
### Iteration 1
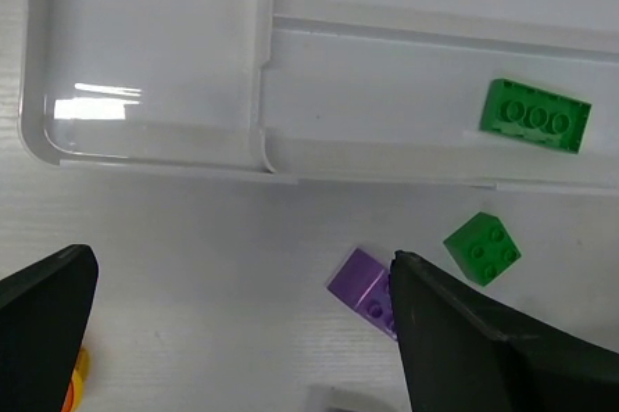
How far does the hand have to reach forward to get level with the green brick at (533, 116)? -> Approximately 16.4 cm
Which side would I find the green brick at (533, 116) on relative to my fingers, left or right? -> Right
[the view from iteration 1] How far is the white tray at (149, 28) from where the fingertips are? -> Approximately 18.2 cm

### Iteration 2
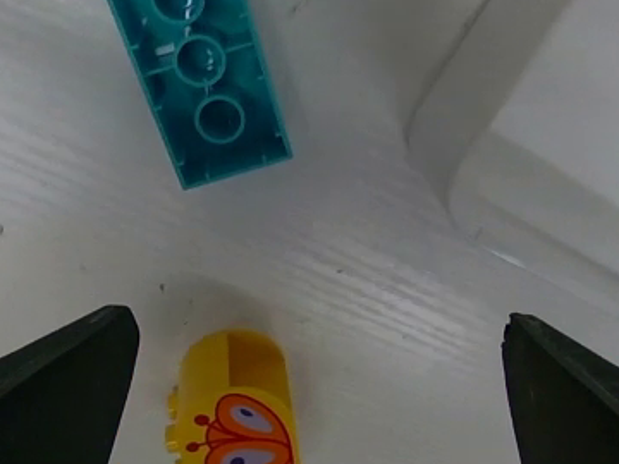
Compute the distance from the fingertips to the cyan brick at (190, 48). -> Approximately 7.7 cm
